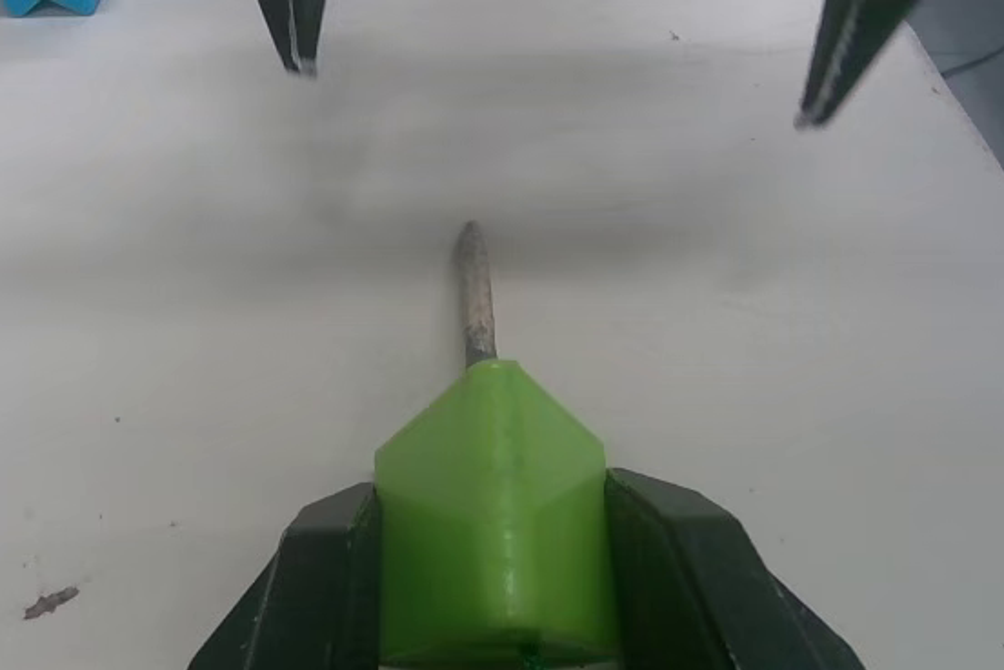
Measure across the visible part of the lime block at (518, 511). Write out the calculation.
Real span ≈ 2.8 cm
Edge pixels: (382, 517), (602, 508)
Span in the image = sqrt((602 - 382)^2 + (517 - 508)^2) = 220 px
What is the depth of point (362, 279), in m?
0.124
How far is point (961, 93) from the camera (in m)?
0.147
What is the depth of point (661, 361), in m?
0.114
